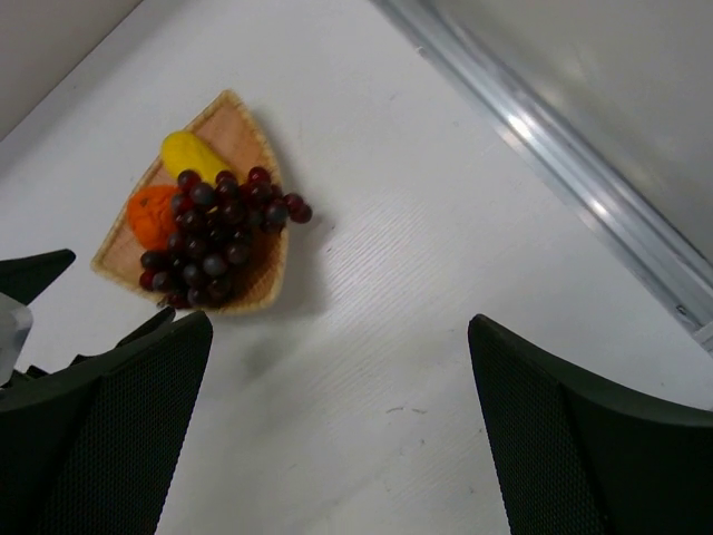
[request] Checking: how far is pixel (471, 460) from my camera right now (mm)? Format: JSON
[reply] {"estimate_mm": 372}
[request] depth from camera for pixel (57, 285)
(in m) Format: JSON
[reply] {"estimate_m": 0.506}
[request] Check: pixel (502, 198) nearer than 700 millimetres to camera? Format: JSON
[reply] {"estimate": true}
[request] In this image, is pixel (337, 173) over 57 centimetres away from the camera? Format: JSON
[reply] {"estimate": false}
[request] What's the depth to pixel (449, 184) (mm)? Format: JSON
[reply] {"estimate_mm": 403}
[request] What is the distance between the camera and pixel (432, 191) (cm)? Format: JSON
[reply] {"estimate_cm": 40.7}
